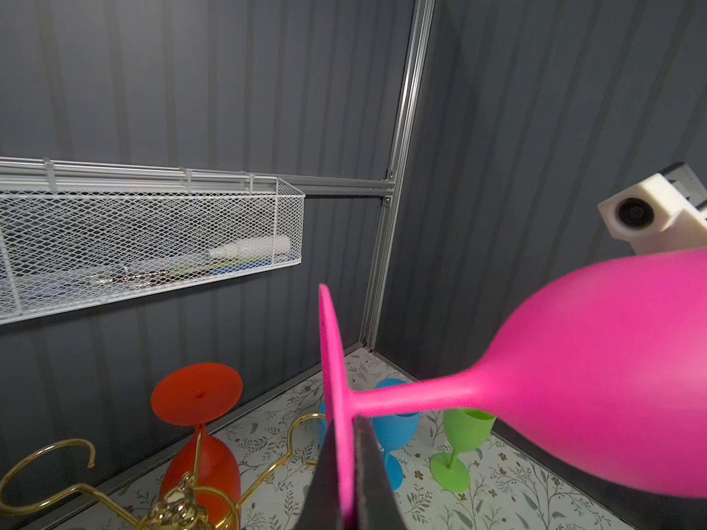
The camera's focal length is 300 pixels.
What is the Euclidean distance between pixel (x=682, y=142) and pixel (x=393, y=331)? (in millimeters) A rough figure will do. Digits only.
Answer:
691
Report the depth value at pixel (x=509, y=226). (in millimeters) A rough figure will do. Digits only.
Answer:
650
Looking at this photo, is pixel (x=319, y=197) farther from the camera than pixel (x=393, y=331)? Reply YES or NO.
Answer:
NO.
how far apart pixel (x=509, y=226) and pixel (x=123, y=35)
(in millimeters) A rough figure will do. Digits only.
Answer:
701
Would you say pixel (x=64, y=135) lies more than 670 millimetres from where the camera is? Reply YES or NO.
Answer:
NO.
